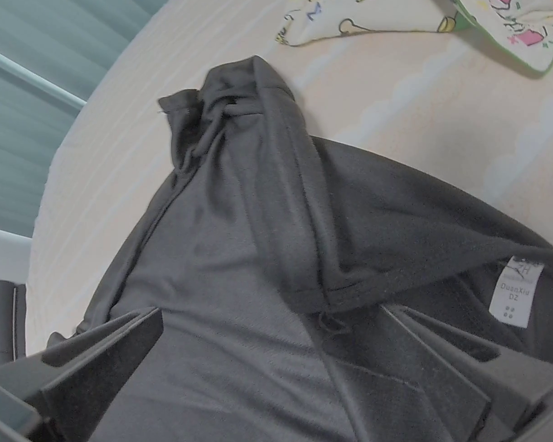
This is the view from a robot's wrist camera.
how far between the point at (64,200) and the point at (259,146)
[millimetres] 673
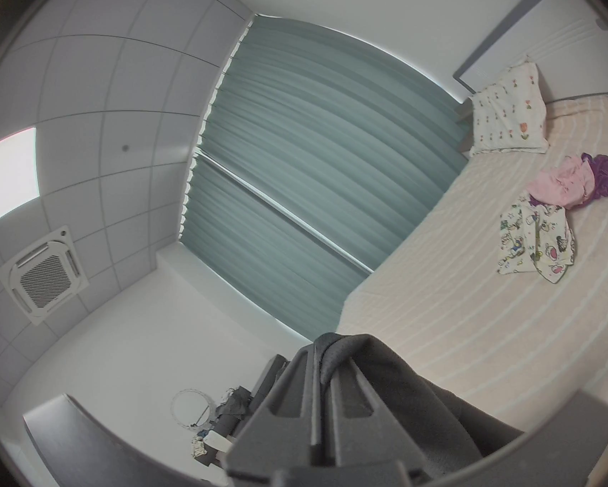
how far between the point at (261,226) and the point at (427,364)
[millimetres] 2014
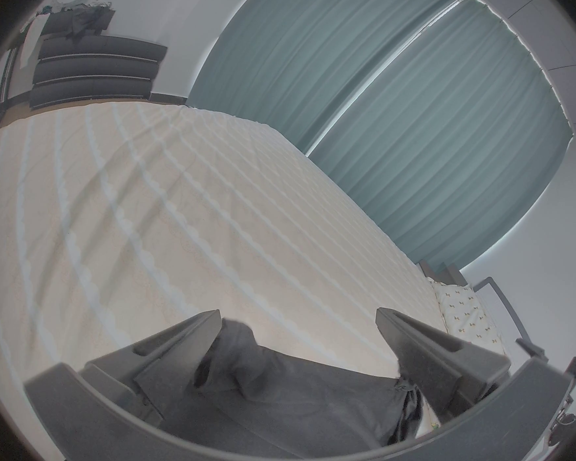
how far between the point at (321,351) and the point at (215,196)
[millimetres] 330
